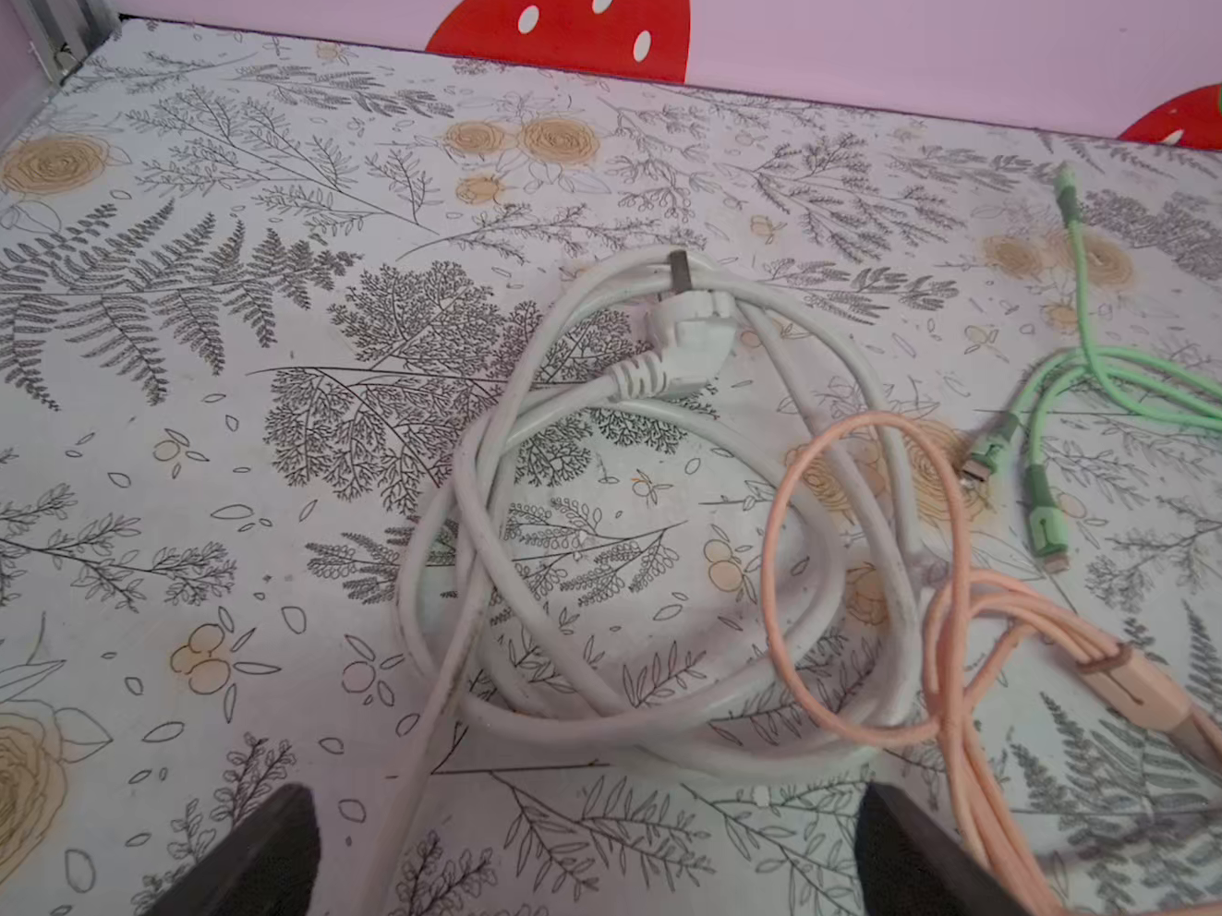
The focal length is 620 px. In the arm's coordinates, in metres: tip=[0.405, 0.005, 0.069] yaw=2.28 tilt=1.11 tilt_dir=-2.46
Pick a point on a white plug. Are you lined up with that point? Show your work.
White plug: at (675, 331)
Spot straight below the gripper: (568, 869)
Gap right in the picture ≈ 0.031 m
Gap up in the picture ≈ 0.139 m
Picture right, in the arm's axes = (cos(yaw), sin(yaw)) = (cos(2.28), sin(2.28)) = (-0.651, 0.759)
Picture up, in the arm's axes = (-sin(yaw), cos(yaw)) = (-0.759, -0.651)
Move = gap right × picture right + gap up × picture up = 0.031 × (-0.651, 0.759) + 0.139 × (-0.759, -0.651) = (-0.126, -0.067) m
Goal = tip + move = (0.405, 0.005) + (-0.126, -0.067) = (0.279, -0.062) m
Length of the move = √((-0.126)² + (-0.067)²) = 0.143 m
Lined up (within 0.02 m)? 0.143 ≥ 0.02, so no
